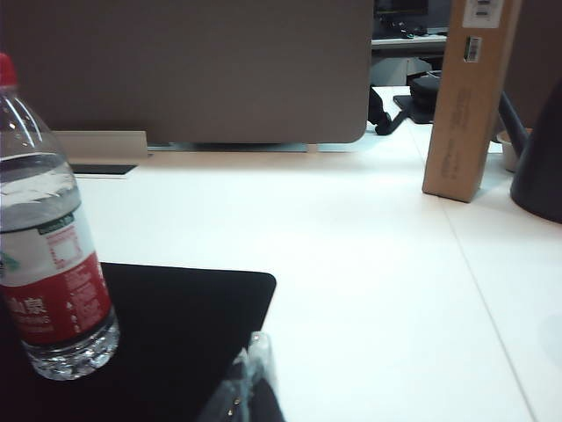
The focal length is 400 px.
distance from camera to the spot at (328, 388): 28.6 cm
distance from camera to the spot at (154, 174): 69.9 cm
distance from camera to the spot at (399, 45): 321.9 cm
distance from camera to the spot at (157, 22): 68.7 cm
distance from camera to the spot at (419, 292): 38.0 cm
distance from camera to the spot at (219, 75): 71.7 cm
